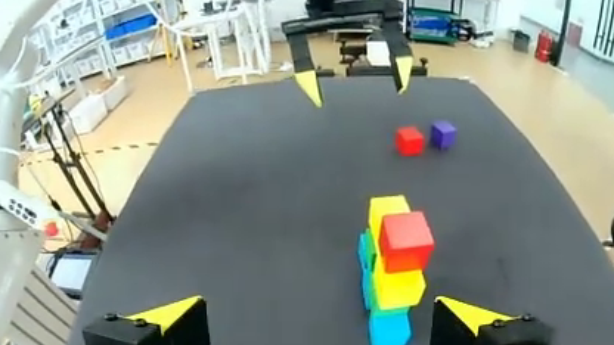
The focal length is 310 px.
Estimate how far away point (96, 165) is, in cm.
183.2
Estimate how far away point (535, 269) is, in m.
0.295
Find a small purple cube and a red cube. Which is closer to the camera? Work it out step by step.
Small purple cube: at (442, 133), depth ≈ 45.8 cm
Red cube: at (405, 241), depth ≈ 19.4 cm
Depths: 19.4 < 45.8
Closer to the camera: red cube
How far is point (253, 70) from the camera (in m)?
2.829
